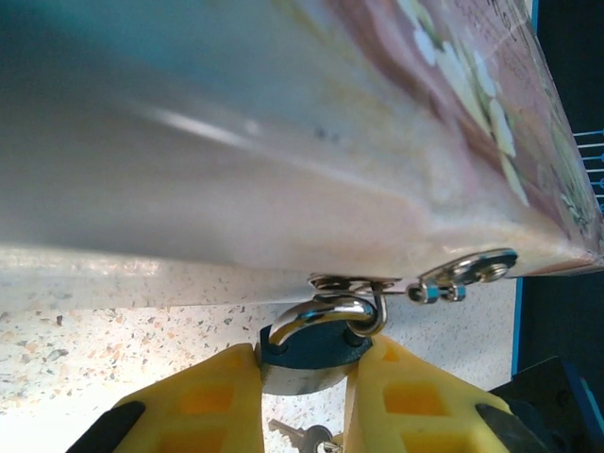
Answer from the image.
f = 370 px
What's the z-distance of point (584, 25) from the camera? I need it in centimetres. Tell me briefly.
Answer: From the viewpoint of this photo, point (584, 25) is 54.2 cm away.
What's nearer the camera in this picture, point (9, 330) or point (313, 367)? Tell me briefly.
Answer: Comparing point (9, 330) with point (313, 367), the nearer to the camera is point (313, 367).
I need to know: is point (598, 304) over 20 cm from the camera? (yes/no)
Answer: Yes.
